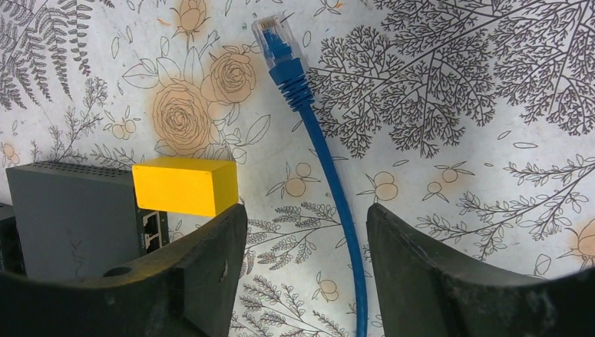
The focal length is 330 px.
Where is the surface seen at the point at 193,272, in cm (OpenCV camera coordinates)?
(-2.5, 2.5, 8.2)

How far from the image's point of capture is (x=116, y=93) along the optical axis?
0.666 feet

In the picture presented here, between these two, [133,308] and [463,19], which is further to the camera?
[463,19]

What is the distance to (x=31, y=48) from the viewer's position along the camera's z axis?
0.216 meters

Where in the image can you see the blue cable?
(326,166)

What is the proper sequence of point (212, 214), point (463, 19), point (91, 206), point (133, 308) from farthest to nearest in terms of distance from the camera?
point (91, 206)
point (212, 214)
point (463, 19)
point (133, 308)

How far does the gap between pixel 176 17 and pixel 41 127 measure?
0.435ft

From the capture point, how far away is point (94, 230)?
200 mm

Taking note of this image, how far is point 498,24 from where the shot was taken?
133mm

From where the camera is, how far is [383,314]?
11.4 cm

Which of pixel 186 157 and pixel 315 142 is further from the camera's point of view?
pixel 186 157

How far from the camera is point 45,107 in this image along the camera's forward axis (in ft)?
0.733

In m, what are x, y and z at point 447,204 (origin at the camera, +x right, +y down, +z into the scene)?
(0.071, 0.017, 0.156)

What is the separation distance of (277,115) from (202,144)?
1.96 inches

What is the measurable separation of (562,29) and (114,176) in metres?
0.232

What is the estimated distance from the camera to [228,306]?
115 millimetres

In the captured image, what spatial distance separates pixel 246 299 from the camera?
0.208 m

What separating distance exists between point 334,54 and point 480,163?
8.3cm
